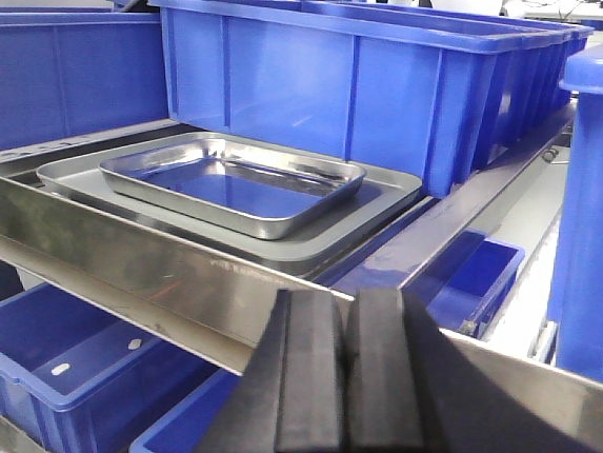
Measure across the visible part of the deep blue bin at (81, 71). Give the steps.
Real span ~ 15.0 cm
Opposite edges: (80, 13), (83, 133)
Apparent span = sqrt((83 - 80)**2 + (133 - 13)**2) = 120 px
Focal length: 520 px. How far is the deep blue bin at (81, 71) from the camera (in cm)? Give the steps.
Distance = focal length * real span / apparent span = 520 * 15.0 / 120 = 65.0 cm
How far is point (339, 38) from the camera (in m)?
0.558
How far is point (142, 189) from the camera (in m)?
0.475
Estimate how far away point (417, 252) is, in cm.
37.7
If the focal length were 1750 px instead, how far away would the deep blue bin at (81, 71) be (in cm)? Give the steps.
Distance = focal length * real span / apparent span = 1750 * 15.0 / 120 = 218.8 cm
